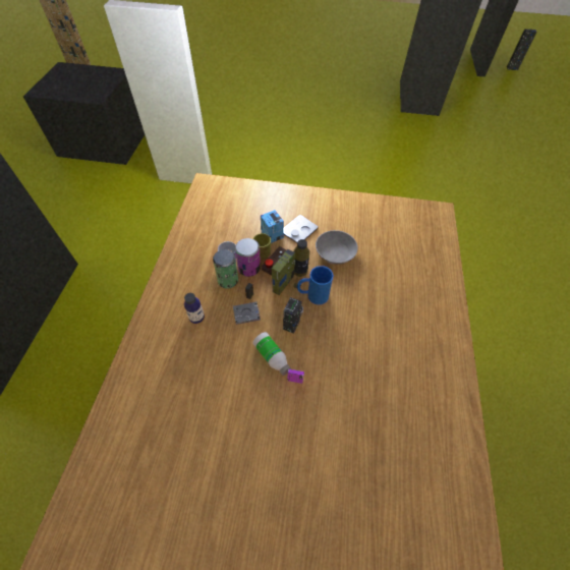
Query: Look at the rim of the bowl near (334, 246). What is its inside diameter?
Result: 13.6 centimetres.
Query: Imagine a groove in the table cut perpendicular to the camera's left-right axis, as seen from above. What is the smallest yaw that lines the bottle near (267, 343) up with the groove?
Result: 39 deg.
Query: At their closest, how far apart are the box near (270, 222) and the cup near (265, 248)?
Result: 1.5 centimetres.
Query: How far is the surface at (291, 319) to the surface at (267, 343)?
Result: 9.5 centimetres.
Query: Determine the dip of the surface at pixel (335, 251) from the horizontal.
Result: 0 deg.
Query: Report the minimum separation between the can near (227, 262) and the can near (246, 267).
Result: 1.3 centimetres.
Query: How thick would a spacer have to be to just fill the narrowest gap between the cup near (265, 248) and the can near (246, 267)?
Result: 1.2 centimetres.
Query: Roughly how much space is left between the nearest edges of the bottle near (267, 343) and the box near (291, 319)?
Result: 5.2 centimetres.
